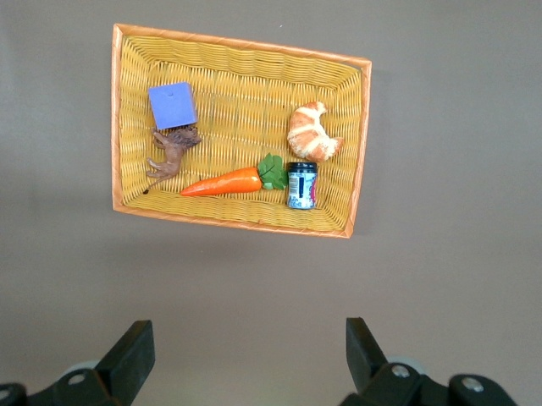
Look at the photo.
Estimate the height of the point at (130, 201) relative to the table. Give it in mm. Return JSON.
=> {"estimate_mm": 47}
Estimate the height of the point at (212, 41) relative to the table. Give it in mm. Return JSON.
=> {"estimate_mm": 70}
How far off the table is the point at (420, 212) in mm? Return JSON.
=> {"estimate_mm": 0}
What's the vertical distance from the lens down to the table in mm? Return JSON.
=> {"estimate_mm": 585}
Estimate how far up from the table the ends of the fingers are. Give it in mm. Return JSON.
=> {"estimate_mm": 431}
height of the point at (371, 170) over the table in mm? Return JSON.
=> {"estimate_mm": 0}
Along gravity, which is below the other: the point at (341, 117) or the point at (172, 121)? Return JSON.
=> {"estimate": "point at (341, 117)"}
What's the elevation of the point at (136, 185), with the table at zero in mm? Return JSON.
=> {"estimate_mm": 28}
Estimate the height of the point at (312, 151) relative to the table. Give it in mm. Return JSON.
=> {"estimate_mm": 49}
